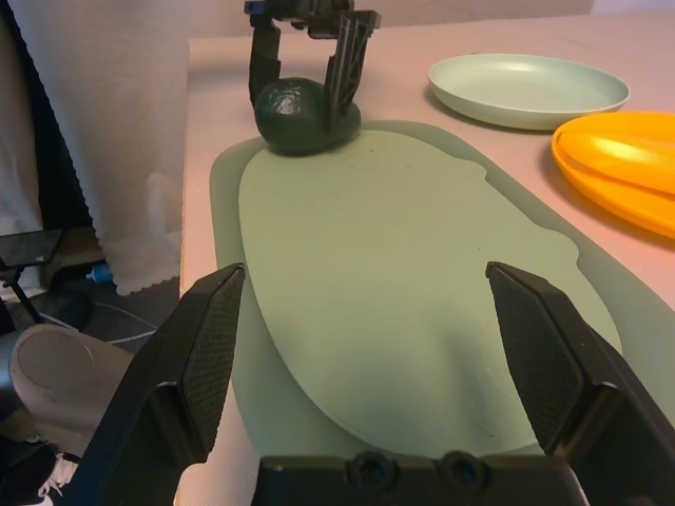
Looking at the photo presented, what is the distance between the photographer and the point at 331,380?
0.175m

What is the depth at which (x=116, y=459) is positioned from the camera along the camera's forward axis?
0.066 meters

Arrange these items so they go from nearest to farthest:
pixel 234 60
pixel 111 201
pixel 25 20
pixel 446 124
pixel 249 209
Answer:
pixel 249 209
pixel 446 124
pixel 234 60
pixel 25 20
pixel 111 201

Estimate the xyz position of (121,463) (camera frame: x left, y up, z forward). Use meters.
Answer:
(0.034, -0.034, 0.067)

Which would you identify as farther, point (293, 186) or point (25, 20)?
point (25, 20)

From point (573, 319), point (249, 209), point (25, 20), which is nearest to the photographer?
point (573, 319)

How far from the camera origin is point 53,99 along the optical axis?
904 millimetres

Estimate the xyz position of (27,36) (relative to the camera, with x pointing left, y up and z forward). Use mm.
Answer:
(614, 438, 829)

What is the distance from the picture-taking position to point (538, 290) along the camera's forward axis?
0.102m

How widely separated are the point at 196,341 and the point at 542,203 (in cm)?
26.1

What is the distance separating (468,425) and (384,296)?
2.91 inches

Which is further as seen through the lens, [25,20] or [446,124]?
[25,20]

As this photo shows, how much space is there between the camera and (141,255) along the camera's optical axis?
1161 mm

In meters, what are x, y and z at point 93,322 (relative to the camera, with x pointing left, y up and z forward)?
(0.629, -0.183, 1.085)

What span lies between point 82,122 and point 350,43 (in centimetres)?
87.7

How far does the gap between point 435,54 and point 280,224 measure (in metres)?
0.426

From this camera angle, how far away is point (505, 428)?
159 mm

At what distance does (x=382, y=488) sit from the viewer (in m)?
0.059

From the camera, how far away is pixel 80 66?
869 mm

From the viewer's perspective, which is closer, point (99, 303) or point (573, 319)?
point (573, 319)

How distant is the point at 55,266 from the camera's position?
110.7 centimetres
